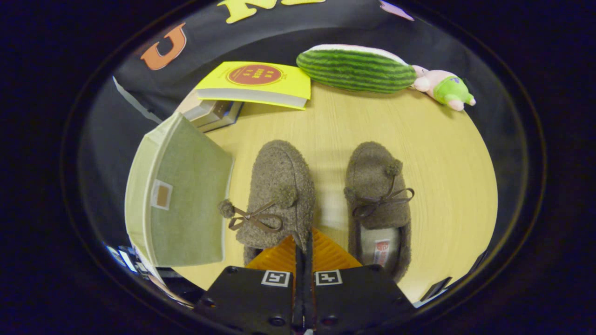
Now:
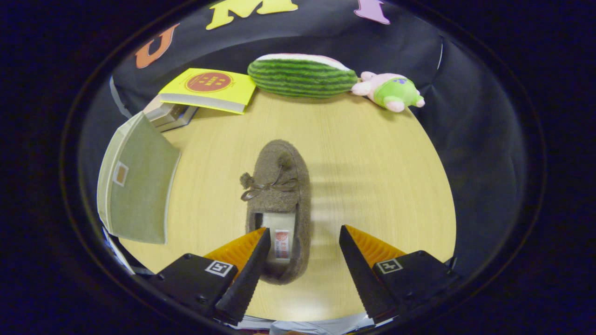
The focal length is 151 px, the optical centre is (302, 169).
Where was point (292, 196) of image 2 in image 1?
[407, 207]
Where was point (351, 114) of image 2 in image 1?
[417, 111]
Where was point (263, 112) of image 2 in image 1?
[328, 107]
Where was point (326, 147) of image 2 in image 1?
[407, 148]
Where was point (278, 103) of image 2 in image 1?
[342, 98]
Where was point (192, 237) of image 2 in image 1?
hidden
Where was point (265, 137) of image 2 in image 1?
[339, 135]
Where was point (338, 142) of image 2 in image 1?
[416, 142]
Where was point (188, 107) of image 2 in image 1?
[233, 104]
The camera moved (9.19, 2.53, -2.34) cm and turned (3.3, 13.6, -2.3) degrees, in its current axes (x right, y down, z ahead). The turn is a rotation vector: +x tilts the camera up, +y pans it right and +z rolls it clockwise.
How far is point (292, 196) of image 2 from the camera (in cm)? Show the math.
Match in image 1: (407, 207)
Lens distortion: too large to triangulate
Depth: about 18.1 cm
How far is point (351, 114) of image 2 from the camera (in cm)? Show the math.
Match in image 1: (417, 111)
Lens distortion: too large to triangulate
Depth: about 35.1 cm
